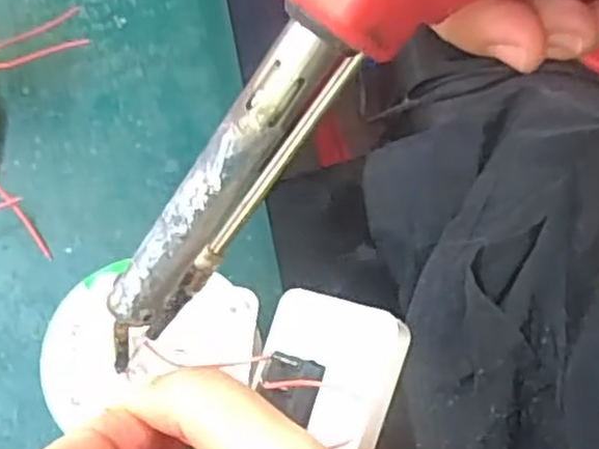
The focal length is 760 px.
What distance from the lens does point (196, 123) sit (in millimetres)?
332

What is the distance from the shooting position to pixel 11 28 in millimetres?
353

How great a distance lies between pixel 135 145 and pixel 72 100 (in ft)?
0.12

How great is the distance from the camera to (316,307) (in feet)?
0.69

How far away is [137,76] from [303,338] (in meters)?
0.18

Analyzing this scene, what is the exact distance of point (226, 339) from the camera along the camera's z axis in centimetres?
21.7

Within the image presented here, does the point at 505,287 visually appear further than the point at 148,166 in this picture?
Yes

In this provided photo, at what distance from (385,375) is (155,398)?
0.06 meters

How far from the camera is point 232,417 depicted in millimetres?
177

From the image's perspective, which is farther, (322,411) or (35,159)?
(35,159)

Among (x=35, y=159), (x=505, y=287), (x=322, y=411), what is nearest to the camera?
(x=322, y=411)

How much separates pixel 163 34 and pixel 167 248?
18.9cm

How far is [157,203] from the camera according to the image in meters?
0.32

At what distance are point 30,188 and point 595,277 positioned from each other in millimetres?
230

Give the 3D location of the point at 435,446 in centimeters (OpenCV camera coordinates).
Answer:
(7.4, 12.1, 40.5)

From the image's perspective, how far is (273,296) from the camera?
303mm

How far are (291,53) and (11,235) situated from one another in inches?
7.17

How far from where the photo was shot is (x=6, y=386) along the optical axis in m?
0.28

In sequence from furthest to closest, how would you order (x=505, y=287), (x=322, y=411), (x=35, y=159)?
(x=505, y=287)
(x=35, y=159)
(x=322, y=411)

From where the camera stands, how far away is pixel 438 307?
0.42m

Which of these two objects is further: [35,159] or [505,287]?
[505,287]

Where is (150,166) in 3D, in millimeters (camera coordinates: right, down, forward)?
(-63, -23, 323)

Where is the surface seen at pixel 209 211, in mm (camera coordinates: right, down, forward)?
(-21, -3, 181)
